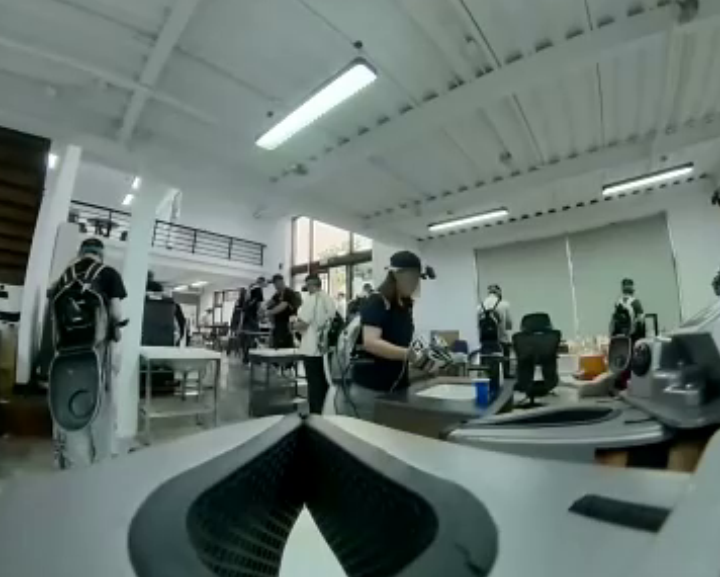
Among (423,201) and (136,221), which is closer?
(136,221)

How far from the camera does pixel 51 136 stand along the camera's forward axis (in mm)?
1665

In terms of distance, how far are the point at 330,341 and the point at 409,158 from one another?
2.145m

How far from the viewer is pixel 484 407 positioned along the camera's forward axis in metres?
1.171

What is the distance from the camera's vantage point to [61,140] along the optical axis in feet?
5.731

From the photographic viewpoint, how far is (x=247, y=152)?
9.387 ft

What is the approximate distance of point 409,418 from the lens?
1219 millimetres

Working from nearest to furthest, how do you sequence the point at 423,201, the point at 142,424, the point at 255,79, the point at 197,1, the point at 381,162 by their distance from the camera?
the point at 197,1
the point at 255,79
the point at 142,424
the point at 381,162
the point at 423,201

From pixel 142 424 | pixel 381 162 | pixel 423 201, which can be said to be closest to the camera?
pixel 142 424

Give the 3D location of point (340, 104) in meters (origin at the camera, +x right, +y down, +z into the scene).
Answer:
(-0.122, -1.513, 2.242)

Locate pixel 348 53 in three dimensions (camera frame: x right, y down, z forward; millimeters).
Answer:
(-26, -1576, 1715)

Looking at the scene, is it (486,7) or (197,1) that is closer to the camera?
(197,1)

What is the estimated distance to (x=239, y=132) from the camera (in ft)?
8.188

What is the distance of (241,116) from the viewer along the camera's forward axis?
2.274 meters

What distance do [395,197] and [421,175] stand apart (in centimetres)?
67.1

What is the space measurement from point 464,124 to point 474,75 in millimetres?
636

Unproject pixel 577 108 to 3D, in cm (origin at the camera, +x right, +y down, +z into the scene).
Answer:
(202.8, -154.5, 224.7)

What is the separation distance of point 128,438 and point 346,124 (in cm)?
338.1

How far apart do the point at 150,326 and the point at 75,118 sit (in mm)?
2124

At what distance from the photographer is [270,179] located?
137.43 inches

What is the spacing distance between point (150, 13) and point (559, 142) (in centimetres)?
377.1

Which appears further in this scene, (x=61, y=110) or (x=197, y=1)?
(x=61, y=110)

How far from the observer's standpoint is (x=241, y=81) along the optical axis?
1.869m
